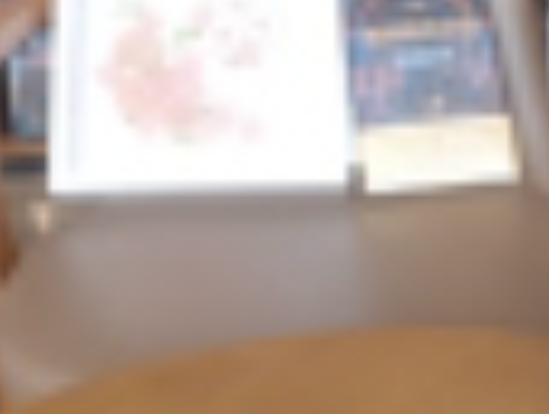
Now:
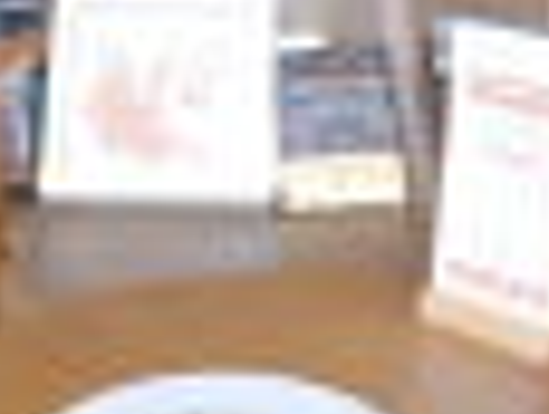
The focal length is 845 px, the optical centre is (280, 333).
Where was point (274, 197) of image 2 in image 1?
[350, 178]
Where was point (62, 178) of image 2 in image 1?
[77, 167]
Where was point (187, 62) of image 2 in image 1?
[230, 11]
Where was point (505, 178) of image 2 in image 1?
out of view
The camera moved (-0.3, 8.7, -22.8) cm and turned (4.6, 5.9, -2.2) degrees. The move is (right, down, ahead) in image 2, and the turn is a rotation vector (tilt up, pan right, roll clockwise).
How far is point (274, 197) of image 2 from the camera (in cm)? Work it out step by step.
In image 1: (350, 178)
Lens distortion: small
Corrected for the turn = (350, 178) rotated by (-4.6, -5.9, 2.2) degrees = (267, 249)
Disparity in y = 249 - 197 = 52 px
Pixels from centre = 249 - 333 = -84 px
Depth = (focal length × move down - pixels from centre × move ahead) / disparity = (845 × 8.7 - (-84) × (-22.8)) / 52 = (7351.5 - 1915.2) / 52 = 5436.3 / 52 = 104.5 cm
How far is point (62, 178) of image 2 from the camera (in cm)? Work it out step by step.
In image 1: (77, 167)
Lens distortion: too large to triangulate
Depth ≈ 103.7 cm
